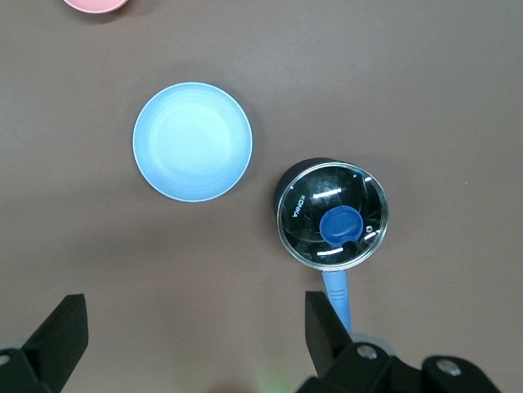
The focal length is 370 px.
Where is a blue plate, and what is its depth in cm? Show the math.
Pixel: (193, 140)
Edges: (132, 142), (252, 142)
Size in the image = 252 - 132 = 120 px
Physical size ≈ 20.2 cm
Depth = focal length × physical size / size in the image = 370 × 20.2 / 120 = 62.3 cm
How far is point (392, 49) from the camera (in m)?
0.62
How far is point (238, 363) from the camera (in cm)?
71.0
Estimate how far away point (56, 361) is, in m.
0.12
